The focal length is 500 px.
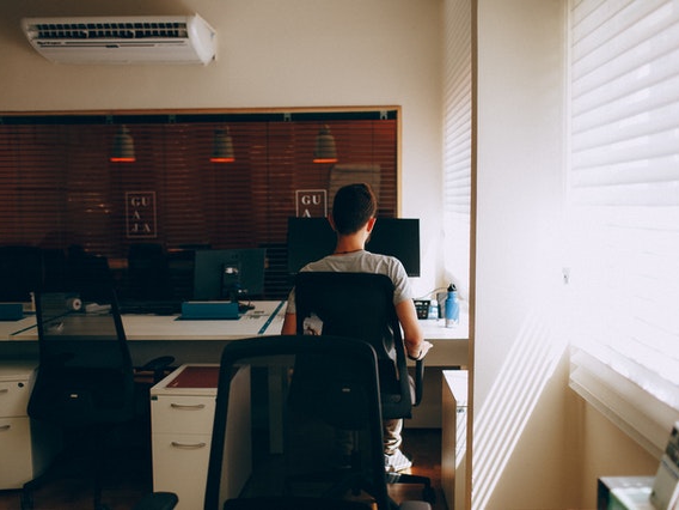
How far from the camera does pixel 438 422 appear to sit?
363cm

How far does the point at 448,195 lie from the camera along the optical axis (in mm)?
3684

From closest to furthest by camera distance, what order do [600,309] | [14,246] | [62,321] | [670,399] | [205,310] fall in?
[670,399] → [600,309] → [62,321] → [205,310] → [14,246]

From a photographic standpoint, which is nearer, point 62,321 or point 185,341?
point 62,321

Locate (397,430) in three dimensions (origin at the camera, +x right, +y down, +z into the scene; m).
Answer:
(0.30, 0.90, 2.55)

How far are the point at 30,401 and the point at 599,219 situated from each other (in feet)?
9.50

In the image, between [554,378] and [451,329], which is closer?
[554,378]

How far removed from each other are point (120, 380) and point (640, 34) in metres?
2.67

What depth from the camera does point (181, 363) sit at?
356 cm

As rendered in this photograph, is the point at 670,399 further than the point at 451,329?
No

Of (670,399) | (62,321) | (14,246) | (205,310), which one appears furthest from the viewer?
(14,246)

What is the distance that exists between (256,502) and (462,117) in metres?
2.67

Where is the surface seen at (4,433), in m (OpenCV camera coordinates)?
(-1.91, 1.02, 2.88)

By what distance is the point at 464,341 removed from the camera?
308cm

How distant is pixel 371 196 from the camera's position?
2.36 meters

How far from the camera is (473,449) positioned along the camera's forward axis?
75.0 inches

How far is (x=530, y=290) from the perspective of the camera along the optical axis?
6.10 ft

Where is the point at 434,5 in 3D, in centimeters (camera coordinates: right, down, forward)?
(73, -192, 382)

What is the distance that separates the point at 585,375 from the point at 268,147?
10.00 feet

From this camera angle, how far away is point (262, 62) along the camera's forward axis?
395 centimetres

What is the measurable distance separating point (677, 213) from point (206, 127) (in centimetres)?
359

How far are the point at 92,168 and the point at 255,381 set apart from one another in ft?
7.36

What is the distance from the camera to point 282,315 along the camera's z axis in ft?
11.4
